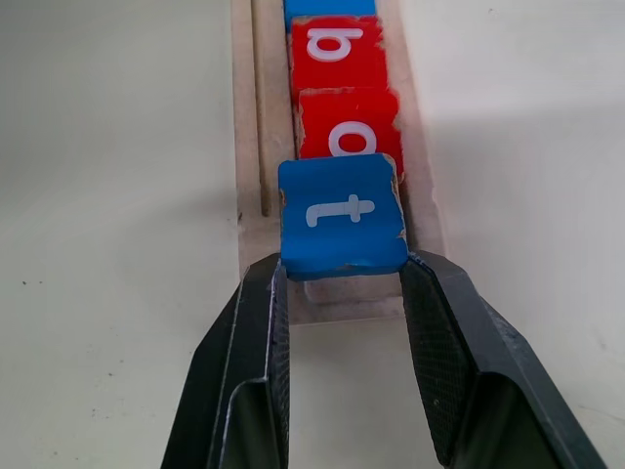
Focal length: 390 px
Measure the surface at [230, 367] to the surface at [354, 201], straight line. In meters, please.
Answer:
0.053 m
Length of the straight line joining the surface at [491, 110] and the surface at [477, 123]? In meters, please.
Answer:
0.008 m
Would you say the surface at [477, 123] lies more than 0.3 m from where the camera is? True or false?
Answer:
False
depth of the surface at [206, 346]
In meters, please.
Answer:
0.065 m
Estimate the distance from the camera to the surface at [494, 237]. In meters, please.
Answer:
0.121 m
Estimate depth: the surface at [354, 201]. In meters, please.
Answer:
0.098 m
How far do you reckon the surface at [307, 179] is from the surface at [206, 346]? In meters, please.
Answer:
0.052 m
What distance separates the surface at [230, 367] from the camera? In meters, please.
Answer:
0.061 m
